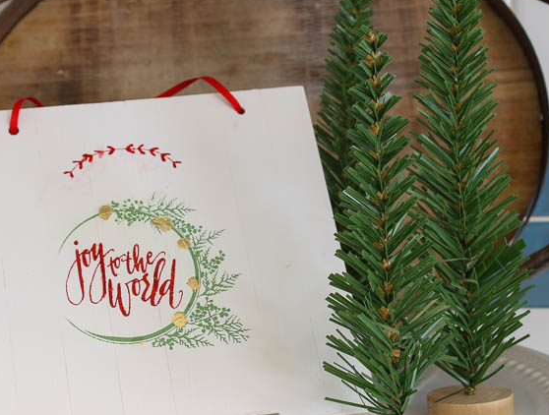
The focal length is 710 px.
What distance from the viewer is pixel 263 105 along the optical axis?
48 centimetres

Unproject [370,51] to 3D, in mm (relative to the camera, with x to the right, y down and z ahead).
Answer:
(49, -80, 369)

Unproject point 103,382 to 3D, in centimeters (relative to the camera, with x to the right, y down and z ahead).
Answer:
(-10, 10, 41)

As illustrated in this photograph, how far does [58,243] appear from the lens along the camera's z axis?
43 cm

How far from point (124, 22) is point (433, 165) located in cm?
34

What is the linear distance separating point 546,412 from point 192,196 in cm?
26

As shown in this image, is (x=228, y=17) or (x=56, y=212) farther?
(x=228, y=17)

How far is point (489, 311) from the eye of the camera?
0.44 meters

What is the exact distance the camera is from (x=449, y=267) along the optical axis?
443mm

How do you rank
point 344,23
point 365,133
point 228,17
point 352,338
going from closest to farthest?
point 365,133 < point 352,338 < point 344,23 < point 228,17

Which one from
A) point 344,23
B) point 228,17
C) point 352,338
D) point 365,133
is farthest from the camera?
point 228,17

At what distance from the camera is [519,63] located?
65 centimetres

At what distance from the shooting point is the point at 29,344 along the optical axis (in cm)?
41

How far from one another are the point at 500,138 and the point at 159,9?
0.33 m

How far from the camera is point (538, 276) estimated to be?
70 cm

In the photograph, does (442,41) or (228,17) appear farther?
(228,17)

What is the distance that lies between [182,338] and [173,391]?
0.03 meters

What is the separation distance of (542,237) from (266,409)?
0.41 meters

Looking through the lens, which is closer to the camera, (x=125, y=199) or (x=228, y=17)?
(x=125, y=199)

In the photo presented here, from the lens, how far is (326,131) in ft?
1.87

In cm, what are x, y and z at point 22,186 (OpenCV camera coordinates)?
(-16, -1, 44)

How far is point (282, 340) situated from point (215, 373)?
0.15 feet

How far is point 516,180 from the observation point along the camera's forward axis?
2.14ft
